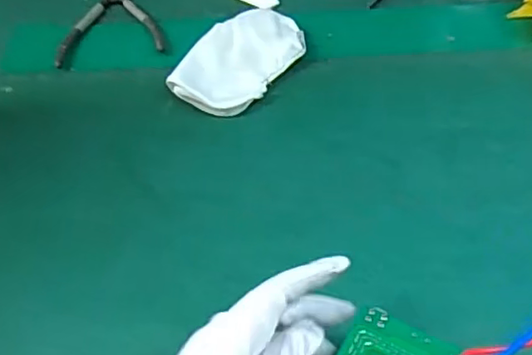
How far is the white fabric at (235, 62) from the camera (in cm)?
55.6
